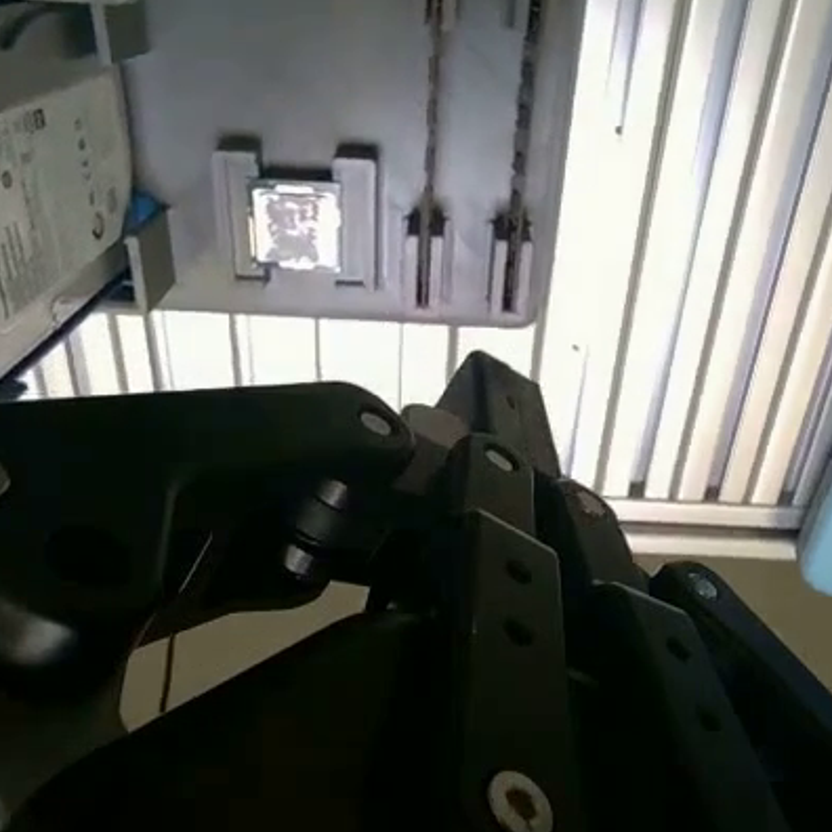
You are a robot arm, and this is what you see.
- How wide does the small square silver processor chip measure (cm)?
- My estimate is 3.6 centimetres.
